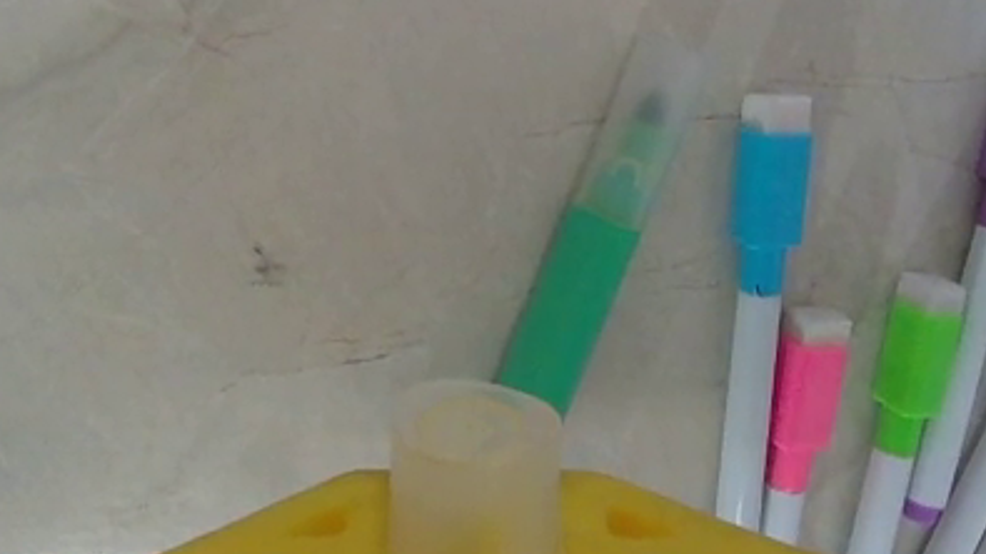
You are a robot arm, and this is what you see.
A puck slides from the pink cap at x=812, y=358 horizontally toward the right border of the image. Will it go over the image's central vertical line? Answer: no
Drag the pink cap at x=812, y=358 horizontally toward the nearest side edge of the frame. Which of its sides is at the front, left or right? Answer: right
